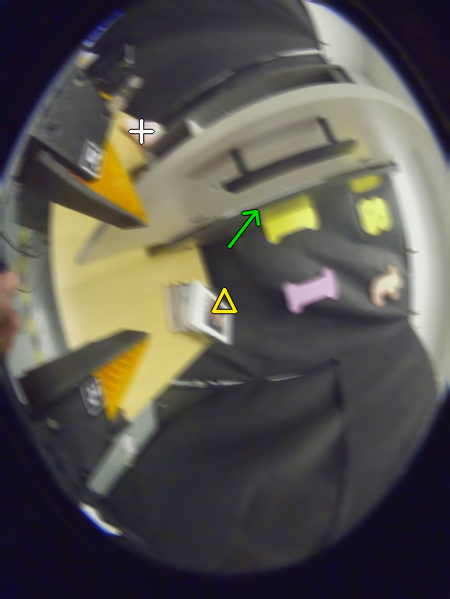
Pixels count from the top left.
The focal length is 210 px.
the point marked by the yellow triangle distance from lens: 771 millimeters.
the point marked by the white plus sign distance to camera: 414 millimeters.
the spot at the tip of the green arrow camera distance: 369 millimeters.
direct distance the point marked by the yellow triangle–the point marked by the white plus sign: 717 millimeters.
